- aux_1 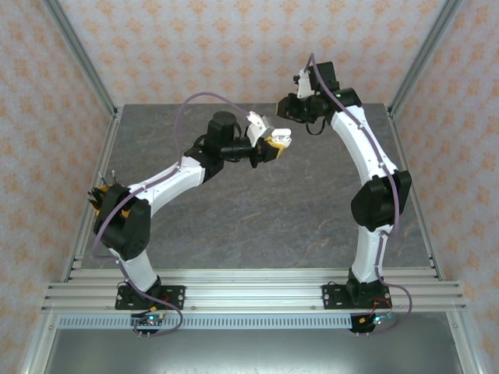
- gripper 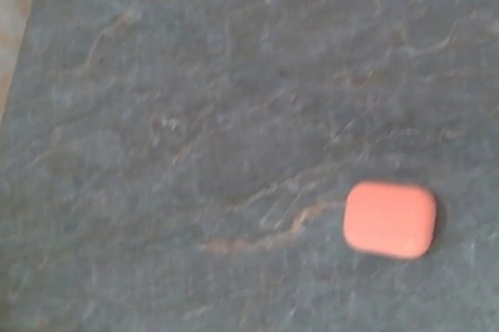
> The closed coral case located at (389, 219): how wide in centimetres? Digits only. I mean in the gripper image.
5.7
